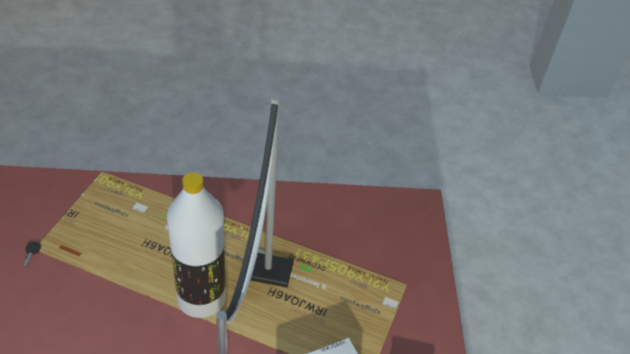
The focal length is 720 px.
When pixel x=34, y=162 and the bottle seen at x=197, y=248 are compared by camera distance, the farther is pixel x=34, y=162.
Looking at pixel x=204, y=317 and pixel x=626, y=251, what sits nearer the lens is pixel x=204, y=317.
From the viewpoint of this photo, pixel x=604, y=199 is 7.8 feet away.
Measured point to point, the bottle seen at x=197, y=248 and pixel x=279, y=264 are 0.8 feet apart.
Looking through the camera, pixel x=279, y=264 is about 4.4 feet away.
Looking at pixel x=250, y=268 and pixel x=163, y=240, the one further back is pixel x=163, y=240.
